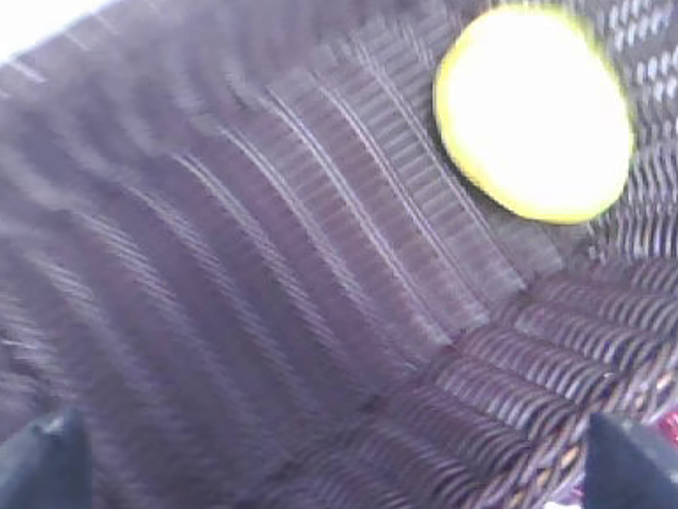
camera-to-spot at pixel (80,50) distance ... 287 millimeters
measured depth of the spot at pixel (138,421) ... 364 millimeters
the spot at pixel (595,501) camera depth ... 115 millimeters
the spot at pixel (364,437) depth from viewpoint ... 369 millimeters
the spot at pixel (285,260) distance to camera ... 387 millimeters
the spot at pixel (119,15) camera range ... 290 millimeters
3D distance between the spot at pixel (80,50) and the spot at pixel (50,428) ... 205 millimeters
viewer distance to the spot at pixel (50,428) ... 109 millimeters
